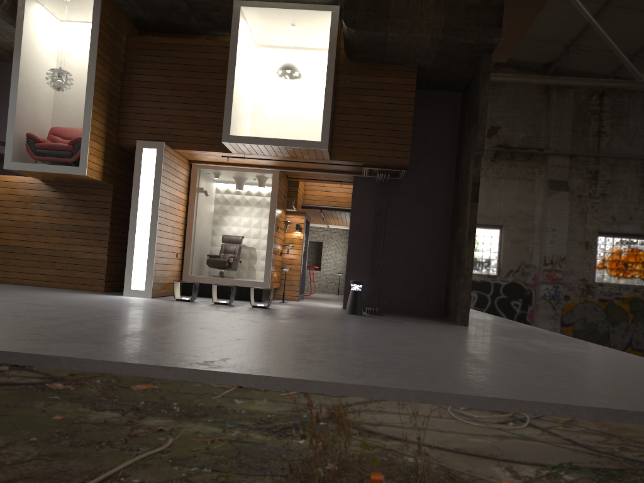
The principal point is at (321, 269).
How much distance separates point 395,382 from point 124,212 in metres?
9.62

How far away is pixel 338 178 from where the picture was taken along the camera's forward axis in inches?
523

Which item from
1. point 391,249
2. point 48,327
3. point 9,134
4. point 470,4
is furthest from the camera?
point 391,249

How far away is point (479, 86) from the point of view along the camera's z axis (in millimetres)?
10516

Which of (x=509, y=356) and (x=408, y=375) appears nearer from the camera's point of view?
(x=408, y=375)

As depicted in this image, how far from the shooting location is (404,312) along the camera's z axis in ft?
41.1

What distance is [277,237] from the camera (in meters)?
13.2

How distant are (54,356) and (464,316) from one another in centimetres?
789

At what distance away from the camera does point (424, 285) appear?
12497 mm

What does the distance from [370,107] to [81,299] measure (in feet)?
21.4

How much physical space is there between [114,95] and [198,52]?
1.91m

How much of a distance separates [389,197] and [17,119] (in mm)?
7658

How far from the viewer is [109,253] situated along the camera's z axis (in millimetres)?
11619

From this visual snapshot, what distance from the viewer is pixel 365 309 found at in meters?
12.6

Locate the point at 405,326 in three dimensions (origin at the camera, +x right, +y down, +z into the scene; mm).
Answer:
(1395, 953, 9253)

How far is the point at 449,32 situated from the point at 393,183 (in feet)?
12.0

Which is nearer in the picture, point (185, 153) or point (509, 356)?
point (509, 356)

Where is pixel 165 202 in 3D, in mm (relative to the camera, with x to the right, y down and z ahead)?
(-3174, -1364, 11312)

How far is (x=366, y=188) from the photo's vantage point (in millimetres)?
12601

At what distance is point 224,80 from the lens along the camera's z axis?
1141 centimetres

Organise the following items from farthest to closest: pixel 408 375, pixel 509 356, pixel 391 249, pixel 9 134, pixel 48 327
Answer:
pixel 391 249, pixel 9 134, pixel 509 356, pixel 48 327, pixel 408 375

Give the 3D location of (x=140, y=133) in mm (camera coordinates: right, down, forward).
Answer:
(-3754, -2821, 11525)

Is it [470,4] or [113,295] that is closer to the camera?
[470,4]
